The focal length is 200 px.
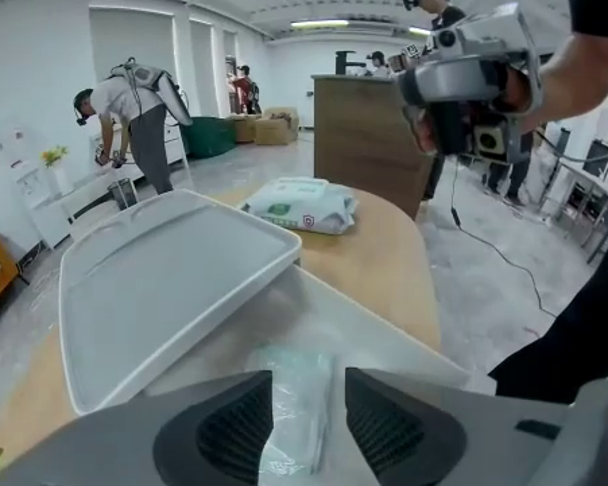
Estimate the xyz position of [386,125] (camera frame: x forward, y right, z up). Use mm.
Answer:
(682, 297, 440)

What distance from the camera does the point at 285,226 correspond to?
34.8cm

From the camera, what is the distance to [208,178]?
2.193m

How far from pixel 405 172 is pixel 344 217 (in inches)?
23.94

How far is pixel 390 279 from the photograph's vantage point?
10.06 inches

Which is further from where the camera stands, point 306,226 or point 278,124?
point 278,124

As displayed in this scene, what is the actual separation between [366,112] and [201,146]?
3.128 metres

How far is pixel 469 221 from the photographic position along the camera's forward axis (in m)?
1.337

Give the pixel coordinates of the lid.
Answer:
(170, 273)

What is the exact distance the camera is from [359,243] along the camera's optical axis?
32.0cm

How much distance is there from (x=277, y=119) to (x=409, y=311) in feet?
12.960

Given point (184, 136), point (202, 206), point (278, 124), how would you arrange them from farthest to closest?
point (278, 124) > point (184, 136) > point (202, 206)

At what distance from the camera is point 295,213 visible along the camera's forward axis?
1.076 feet

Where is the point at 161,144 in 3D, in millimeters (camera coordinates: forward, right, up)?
(1338, -1089, 790)

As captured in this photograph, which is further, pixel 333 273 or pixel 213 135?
pixel 213 135

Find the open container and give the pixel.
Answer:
[372, 321]

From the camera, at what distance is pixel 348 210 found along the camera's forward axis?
0.335 m

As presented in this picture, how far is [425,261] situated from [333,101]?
0.698 meters

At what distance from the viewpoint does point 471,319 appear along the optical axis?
683 millimetres
